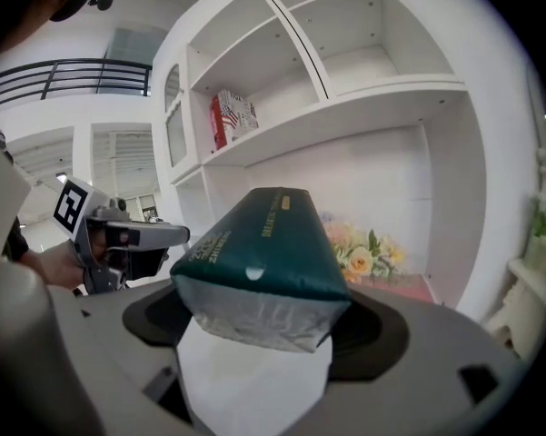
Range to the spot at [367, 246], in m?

I'd say 0.216 meters.

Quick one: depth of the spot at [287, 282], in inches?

The spot at [287, 282] sits about 2.0 inches away.

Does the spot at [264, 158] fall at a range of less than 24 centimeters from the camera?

No.

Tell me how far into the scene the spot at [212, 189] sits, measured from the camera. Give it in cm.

It's 45.1 centimeters away.

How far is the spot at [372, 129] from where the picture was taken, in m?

That's 0.339 meters.

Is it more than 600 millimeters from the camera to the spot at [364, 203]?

No.

